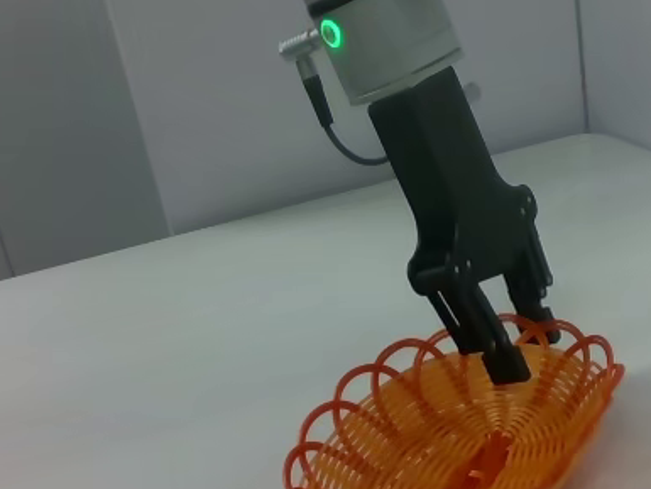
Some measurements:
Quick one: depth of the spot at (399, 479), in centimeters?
Maybe 45.1 cm.
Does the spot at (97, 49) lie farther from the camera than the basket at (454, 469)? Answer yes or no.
yes
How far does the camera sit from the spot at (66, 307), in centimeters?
Maybe 75.9 cm.
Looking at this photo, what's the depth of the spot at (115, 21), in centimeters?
Maybe 82.5 cm.
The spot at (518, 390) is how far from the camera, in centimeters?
I'd estimate 47.6 cm.
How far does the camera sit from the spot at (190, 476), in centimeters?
About 51.0 cm from the camera.
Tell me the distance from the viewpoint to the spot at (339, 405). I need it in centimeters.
It's about 47.3 cm away.
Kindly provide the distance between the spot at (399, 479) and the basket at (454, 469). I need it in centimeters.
Estimated: 2.5 cm.
